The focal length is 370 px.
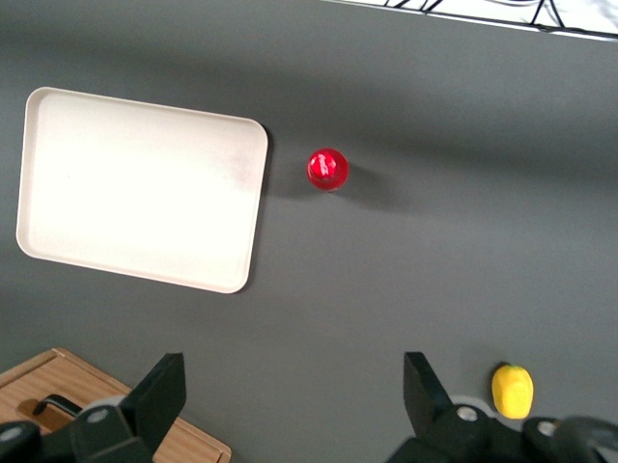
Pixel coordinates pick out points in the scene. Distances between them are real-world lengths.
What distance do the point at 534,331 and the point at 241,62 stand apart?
0.599 m

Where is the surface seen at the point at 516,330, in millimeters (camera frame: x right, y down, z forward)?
(310, 151, 565)

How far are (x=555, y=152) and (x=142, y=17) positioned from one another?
640mm

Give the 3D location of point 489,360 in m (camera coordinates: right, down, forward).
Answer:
(0.271, 0.199, 0.571)

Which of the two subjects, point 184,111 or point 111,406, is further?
point 184,111

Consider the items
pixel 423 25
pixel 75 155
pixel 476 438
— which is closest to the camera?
pixel 476 438

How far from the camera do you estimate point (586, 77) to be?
0.524m

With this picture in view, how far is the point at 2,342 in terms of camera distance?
61.3 centimetres

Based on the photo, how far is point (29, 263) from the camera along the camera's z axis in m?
0.597

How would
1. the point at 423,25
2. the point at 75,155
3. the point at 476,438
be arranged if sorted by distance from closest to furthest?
1. the point at 476,438
2. the point at 423,25
3. the point at 75,155

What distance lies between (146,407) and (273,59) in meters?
0.532

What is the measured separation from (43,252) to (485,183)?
2.285 ft

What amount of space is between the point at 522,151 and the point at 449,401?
0.534 m

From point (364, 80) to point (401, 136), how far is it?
0.319ft

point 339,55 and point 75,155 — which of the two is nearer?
point 339,55

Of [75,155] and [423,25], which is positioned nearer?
[423,25]

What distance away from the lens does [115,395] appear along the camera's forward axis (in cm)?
57.5

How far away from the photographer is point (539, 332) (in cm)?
56.3

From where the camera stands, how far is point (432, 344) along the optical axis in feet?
1.883

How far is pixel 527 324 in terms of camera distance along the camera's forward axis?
1.846 feet

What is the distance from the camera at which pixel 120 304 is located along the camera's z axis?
59.5 cm

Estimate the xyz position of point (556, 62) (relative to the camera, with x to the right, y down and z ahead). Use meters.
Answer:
(0.345, -0.242, 0.523)

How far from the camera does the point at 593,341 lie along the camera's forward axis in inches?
22.05
